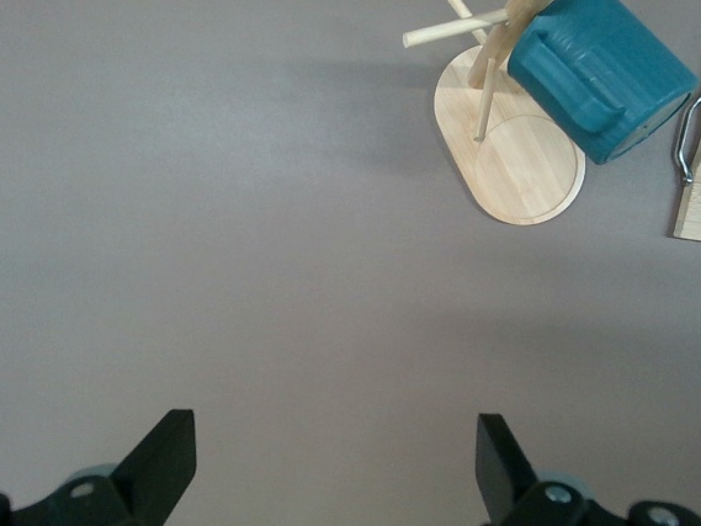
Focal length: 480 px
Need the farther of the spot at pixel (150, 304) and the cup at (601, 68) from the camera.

The spot at pixel (150, 304).

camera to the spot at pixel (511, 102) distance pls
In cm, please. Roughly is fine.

54 cm.

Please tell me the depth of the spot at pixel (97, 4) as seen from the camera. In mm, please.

588 mm.

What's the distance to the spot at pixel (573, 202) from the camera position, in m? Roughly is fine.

0.56 m.

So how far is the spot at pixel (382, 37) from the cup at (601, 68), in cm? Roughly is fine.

33 cm.

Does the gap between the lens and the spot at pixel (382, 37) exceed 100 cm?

No.

